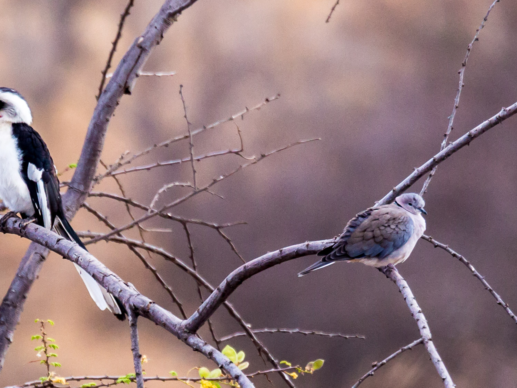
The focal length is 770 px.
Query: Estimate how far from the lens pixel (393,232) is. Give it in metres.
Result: 1.50 m
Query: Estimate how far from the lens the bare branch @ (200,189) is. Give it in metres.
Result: 1.47 m
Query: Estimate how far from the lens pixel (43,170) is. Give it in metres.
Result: 1.66 m
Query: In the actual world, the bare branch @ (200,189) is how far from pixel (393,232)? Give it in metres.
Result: 0.38 m
